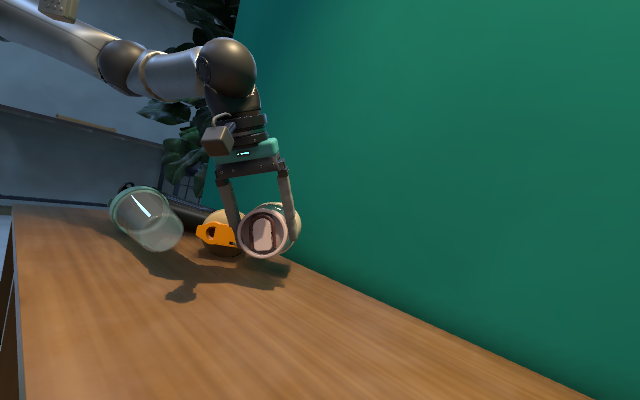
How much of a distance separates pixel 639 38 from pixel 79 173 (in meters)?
4.28

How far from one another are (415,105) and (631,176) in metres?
0.27

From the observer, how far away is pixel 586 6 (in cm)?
33.5

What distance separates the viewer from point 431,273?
16.31 inches

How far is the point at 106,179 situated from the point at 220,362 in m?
4.09

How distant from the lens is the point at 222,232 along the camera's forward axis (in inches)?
19.24

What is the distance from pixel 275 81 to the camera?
720 millimetres

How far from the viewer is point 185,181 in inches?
162.24

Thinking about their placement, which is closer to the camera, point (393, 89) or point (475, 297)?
point (475, 297)

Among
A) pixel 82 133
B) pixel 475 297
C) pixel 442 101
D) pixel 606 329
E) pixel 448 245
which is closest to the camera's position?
pixel 606 329

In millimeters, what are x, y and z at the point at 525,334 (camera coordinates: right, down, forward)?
(246, 161, 336)

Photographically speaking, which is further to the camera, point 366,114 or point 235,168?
point 366,114

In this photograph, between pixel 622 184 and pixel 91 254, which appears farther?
pixel 91 254

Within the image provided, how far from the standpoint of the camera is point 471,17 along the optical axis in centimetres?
42.0

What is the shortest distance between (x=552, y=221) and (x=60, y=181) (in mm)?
4225

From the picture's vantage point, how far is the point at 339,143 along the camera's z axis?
558mm

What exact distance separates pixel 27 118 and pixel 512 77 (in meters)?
4.14

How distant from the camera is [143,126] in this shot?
11.873ft

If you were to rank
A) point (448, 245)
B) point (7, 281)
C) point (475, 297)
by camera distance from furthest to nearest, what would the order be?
point (7, 281), point (448, 245), point (475, 297)

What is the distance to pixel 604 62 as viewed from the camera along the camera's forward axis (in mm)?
319

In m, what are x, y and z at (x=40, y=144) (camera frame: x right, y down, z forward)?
(-2.951, -0.586, 2.959)

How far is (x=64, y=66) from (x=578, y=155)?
426.9 cm

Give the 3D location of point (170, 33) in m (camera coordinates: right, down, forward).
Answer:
(-1.959, -2.181, 3.672)
